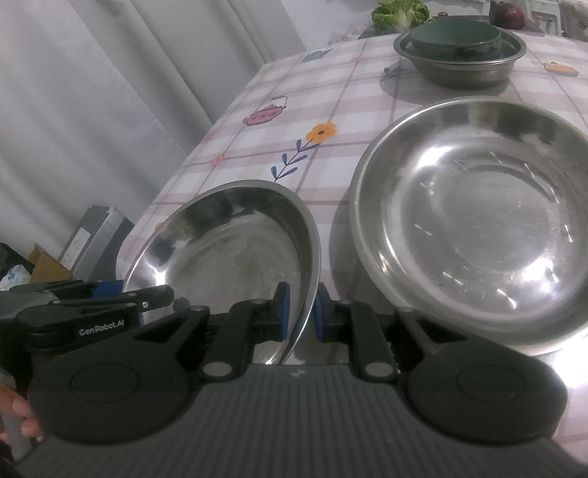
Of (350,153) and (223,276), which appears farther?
(350,153)

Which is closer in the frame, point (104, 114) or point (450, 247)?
point (450, 247)

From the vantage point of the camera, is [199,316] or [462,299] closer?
[199,316]

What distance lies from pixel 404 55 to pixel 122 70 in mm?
1257

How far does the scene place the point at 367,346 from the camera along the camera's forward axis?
64 mm

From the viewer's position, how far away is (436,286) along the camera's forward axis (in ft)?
0.470

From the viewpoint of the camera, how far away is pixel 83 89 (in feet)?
2.556

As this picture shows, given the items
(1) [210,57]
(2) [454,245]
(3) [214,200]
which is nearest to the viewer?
(2) [454,245]

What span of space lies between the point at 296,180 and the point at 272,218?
0.197 ft

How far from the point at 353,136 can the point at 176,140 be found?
124.5cm

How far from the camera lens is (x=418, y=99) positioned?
0.260 metres

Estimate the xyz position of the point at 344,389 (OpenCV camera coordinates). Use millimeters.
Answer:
(9, 33, 47)

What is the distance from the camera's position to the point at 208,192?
234 mm

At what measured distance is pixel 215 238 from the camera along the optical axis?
0.779ft

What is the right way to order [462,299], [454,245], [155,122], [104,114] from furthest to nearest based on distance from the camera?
[155,122], [104,114], [454,245], [462,299]

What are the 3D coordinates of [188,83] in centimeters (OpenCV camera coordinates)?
(-57.6, -73.7, 122.7)

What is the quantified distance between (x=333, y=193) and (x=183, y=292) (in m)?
0.155

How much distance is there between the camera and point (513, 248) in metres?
0.131

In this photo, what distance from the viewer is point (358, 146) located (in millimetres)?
250

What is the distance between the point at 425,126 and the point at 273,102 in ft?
0.917

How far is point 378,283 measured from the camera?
0.128 meters

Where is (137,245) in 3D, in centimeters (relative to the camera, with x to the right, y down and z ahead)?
(-21.0, 2.9, 31.4)

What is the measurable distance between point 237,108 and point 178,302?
371 millimetres
